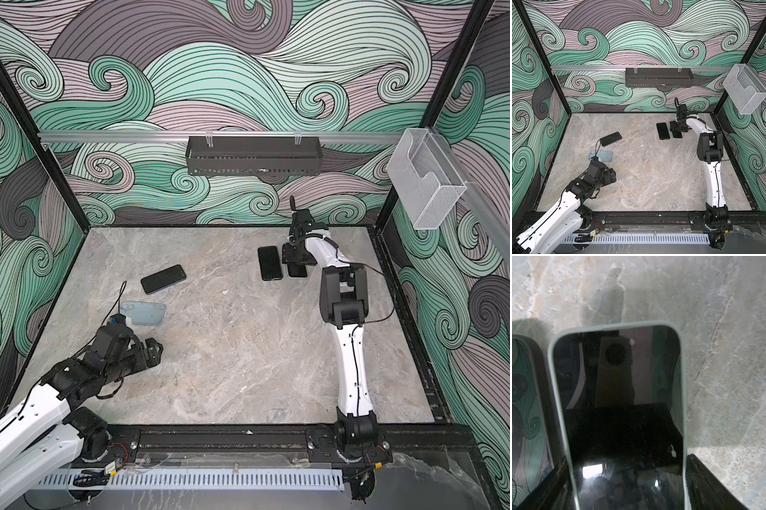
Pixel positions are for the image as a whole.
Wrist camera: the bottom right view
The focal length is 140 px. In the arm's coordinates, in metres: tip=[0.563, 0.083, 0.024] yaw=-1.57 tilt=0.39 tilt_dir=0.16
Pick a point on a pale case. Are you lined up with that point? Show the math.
Pale case: at (618, 410)
Spot straight below the gripper: (627, 462)
Error right in the image ~ -0.006 m
Error up in the image ~ 0.034 m
Image right, in the arm's axes = (cos(yaw), sin(yaw)) = (cos(-1.57), sin(-1.57)) = (0.001, -1.000)
Image up, in the arm's axes = (-sin(yaw), cos(yaw)) = (1.000, 0.001)
Move = error right * image right + error up * image up = -0.006 * (0.001, -1.000) + 0.034 * (1.000, 0.001) = (0.034, 0.006) m
New position = tip + move = (0.563, 0.083) + (0.034, 0.006) = (0.597, 0.089) m
Distance to move = sqrt(0.034**2 + 0.006**2) = 0.035 m
Lined up (within 0.02 m)? 0.035 >= 0.02, so no
